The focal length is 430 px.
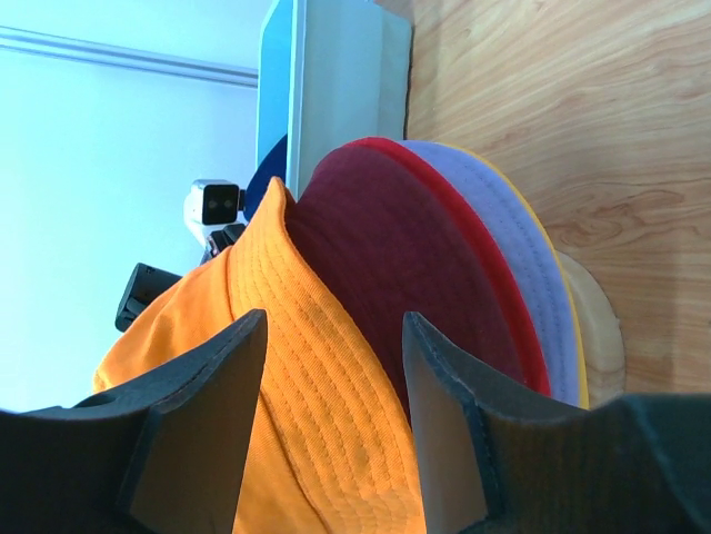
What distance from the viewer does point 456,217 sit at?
7.25 inches

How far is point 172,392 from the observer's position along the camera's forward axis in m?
0.079

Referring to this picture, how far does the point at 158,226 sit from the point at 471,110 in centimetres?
71.1

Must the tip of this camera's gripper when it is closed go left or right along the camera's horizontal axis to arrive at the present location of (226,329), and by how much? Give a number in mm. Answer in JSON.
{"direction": "left", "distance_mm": 30}

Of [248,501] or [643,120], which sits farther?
[643,120]

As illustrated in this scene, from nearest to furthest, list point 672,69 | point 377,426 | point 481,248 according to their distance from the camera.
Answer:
point 377,426 < point 481,248 < point 672,69

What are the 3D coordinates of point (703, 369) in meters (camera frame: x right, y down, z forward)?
(0.180, 0.054, 0.220)

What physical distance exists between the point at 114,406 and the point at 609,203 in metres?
0.290

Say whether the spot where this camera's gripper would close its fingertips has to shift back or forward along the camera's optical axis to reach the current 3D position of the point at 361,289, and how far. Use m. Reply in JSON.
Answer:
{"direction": "forward", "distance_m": 0.033}

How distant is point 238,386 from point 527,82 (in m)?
0.327

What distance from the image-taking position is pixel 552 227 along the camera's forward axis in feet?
1.021

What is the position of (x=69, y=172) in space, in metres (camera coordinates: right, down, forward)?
(-0.548, -0.176, 0.829)

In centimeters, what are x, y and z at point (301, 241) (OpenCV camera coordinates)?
(-2.3, -1.0, 19.7)

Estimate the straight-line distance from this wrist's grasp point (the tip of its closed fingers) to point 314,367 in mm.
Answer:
26

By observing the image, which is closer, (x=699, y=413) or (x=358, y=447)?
(x=699, y=413)

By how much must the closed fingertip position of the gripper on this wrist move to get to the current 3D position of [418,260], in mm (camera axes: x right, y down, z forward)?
(34, -21, 33)

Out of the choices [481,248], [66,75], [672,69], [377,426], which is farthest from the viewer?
[66,75]

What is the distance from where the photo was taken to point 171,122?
889 mm

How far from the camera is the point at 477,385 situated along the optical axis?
3.24 inches

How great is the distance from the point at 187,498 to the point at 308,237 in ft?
0.433

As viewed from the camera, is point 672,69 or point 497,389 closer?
point 497,389

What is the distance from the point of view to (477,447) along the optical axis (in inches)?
2.44

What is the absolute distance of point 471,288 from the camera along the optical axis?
0.175 meters

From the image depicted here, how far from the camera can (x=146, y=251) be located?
0.883m

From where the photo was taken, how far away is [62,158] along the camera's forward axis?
0.824 m

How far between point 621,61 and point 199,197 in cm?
35.7

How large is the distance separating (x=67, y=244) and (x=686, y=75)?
3.126 feet
